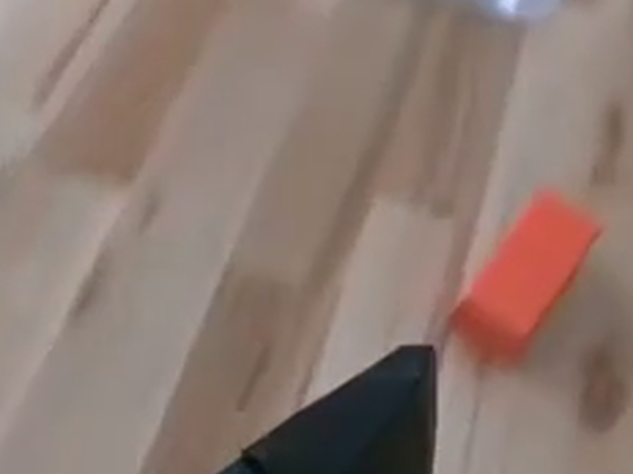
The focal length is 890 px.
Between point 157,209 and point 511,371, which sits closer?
point 511,371

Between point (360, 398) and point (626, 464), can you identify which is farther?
point (626, 464)

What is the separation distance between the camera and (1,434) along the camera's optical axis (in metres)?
0.319

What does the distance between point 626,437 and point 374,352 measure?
0.335ft

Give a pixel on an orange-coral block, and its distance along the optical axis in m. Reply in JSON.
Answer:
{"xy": [530, 272], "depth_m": 0.324}

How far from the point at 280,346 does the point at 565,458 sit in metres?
0.113

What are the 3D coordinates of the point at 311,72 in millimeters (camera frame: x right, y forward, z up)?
(0, 398, 71)

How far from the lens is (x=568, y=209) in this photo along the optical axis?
0.339 m

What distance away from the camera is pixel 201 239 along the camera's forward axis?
356 mm

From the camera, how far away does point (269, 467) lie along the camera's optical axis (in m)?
0.075

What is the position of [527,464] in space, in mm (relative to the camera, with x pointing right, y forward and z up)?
(77, 319, -84)

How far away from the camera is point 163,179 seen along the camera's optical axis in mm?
368

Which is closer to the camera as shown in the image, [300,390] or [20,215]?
[300,390]

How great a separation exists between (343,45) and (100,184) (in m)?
0.121

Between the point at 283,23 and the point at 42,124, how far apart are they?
0.108 meters

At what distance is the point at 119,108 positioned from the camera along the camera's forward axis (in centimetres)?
38.3

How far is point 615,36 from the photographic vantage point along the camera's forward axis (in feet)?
1.392

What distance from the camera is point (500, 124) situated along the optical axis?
0.392 meters
